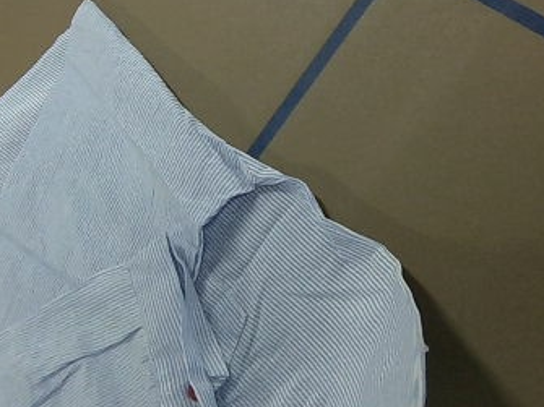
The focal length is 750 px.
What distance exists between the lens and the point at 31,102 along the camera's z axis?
0.579m

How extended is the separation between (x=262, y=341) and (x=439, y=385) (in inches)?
4.14

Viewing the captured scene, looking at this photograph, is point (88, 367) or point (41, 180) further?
point (41, 180)

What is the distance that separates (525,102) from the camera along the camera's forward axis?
1.322ft

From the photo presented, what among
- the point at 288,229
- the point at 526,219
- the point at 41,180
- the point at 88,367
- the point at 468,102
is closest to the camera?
the point at 526,219

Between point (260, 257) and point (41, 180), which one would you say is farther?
point (41, 180)

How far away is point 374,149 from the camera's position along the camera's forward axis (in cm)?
44.0

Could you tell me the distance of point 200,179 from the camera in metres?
0.474

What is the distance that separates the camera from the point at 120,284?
1.637 feet

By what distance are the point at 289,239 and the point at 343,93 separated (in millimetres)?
95

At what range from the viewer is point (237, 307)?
1.514ft

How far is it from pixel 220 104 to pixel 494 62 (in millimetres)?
180

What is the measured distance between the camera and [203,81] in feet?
1.673

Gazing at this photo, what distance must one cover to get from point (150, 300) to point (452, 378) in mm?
191

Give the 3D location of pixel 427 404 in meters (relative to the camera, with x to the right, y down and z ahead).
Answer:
(0.080, 0.103, 0.399)

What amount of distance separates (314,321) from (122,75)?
8.89 inches

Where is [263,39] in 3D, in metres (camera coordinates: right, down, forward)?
(-0.005, -0.109, 0.491)

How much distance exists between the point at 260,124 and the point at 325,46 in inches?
2.54

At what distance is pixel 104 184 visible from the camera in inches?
20.81

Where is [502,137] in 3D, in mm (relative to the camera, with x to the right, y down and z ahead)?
(124, -36, 406)

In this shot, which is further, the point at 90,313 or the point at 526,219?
the point at 90,313

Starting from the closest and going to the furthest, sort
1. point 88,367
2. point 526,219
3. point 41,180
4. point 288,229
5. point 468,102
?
point 526,219 < point 468,102 < point 288,229 < point 88,367 < point 41,180

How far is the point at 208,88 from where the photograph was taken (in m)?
0.506
